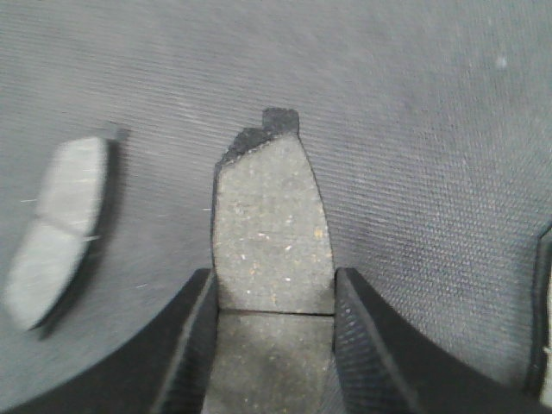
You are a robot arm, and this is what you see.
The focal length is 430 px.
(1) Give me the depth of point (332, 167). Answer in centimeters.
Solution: 19.6 centimeters.
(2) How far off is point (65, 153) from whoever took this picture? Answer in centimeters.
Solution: 23.0 centimeters.
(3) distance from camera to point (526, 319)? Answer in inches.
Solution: 6.8 inches.
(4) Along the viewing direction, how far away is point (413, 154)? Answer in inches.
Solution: 7.5 inches.
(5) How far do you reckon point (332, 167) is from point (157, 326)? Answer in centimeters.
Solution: 12.6 centimeters.
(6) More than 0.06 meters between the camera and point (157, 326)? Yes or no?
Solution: Yes.
